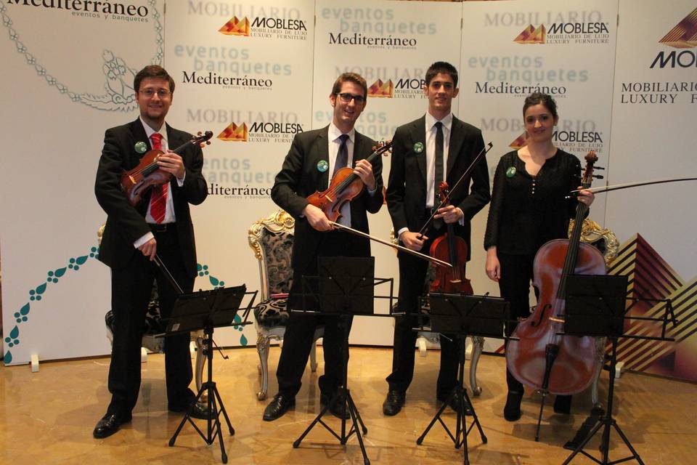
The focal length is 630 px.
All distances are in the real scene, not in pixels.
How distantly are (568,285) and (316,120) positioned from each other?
2790mm

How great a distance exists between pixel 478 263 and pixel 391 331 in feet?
3.02

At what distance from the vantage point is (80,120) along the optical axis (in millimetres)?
4617

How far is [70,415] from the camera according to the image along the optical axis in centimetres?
374

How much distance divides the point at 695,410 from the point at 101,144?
14.9 feet

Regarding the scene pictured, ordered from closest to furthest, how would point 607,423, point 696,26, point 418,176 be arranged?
point 607,423
point 418,176
point 696,26

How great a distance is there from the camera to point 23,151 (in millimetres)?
4488

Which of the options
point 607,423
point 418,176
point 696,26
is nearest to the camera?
point 607,423

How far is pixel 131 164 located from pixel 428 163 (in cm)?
173

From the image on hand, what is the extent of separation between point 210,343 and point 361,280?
2.80 feet

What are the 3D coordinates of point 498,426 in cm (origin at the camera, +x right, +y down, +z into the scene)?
(89, 115, 375)

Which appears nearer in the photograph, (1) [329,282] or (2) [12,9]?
(1) [329,282]

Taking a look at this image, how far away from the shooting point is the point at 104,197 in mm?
3350

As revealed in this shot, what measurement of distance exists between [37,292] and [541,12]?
4.37 metres

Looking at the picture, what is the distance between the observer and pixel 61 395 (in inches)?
160

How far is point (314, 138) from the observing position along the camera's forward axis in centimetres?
376

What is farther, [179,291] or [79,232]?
[79,232]

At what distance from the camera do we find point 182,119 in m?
4.91

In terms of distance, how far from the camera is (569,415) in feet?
13.1

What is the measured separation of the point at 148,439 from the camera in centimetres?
343

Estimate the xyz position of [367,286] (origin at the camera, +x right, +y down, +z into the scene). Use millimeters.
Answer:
(94, 265, 3088)

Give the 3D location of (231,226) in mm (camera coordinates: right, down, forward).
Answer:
(-935, -50, 5059)

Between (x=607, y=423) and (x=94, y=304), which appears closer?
(x=607, y=423)
